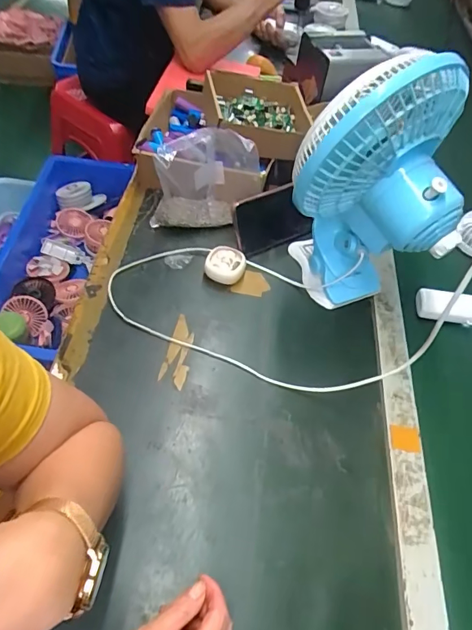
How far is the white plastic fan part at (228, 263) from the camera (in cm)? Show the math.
Opposite edges: (204, 265), (246, 265)
Physical size ~ 6.1 cm
Apparent size = 246 - 204 = 42 px
Focal length ~ 440 px
Distance = focal length * physical size / apparent size = 440 * 6.1 / 42 = 63.9 cm
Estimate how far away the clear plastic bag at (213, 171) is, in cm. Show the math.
Opposite edges: (157, 175), (262, 175)
Physical size ~ 15.6 cm
Apparent size = 262 - 157 = 105 px
Distance = focal length * physical size / apparent size = 440 * 15.6 / 105 = 65.4 cm
